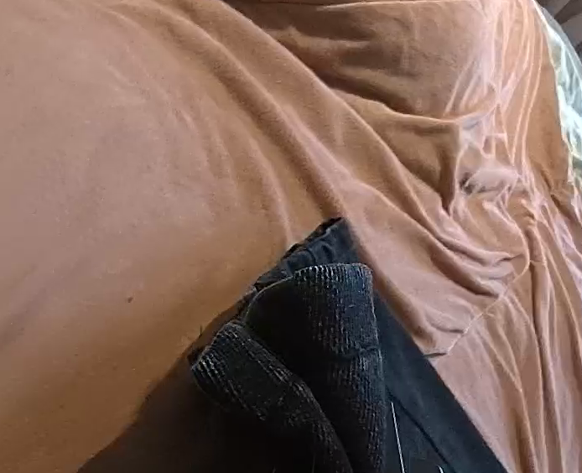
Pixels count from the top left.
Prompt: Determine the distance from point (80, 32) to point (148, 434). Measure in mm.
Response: 214

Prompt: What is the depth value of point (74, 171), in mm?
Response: 216

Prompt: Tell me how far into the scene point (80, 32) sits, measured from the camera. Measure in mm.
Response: 258

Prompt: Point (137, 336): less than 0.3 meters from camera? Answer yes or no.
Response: yes

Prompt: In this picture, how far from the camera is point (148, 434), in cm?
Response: 18.1

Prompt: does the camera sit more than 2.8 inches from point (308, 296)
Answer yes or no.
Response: yes

